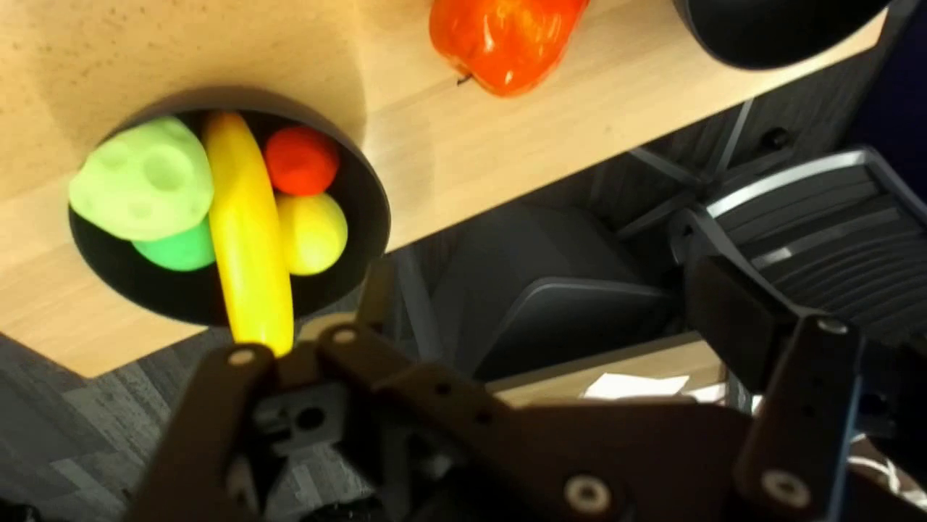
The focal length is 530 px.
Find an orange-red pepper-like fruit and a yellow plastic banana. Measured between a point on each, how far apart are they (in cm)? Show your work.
Orange-red pepper-like fruit: at (500, 38), depth ≈ 26.7 cm
Yellow plastic banana: at (242, 212), depth ≈ 29.4 cm
Gap in the image plane ≈ 16.4 cm
Depth gap = 29.4 - 26.7 = 2.7 cm
Distance = √(gap in the image plane² + depth gap²) = √(16.4² + 2.7²) = 16.6 cm
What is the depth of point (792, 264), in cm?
117.8
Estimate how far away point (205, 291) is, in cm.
36.5
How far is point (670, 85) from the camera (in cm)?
40.2
